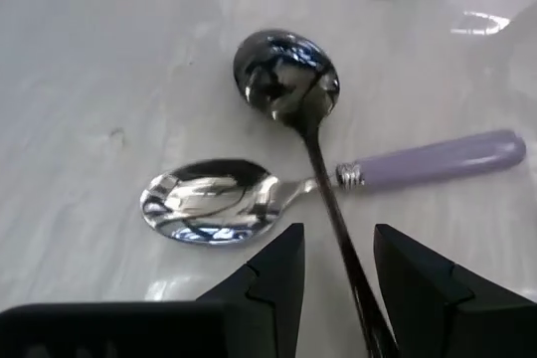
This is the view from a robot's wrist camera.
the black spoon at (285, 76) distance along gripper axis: 4.9 cm
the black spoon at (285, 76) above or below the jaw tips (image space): above
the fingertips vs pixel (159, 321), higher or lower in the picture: higher
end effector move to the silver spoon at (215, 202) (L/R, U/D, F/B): left 4.5 cm, up 0.8 cm, forward 1.1 cm
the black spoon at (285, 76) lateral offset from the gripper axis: left 2.1 cm
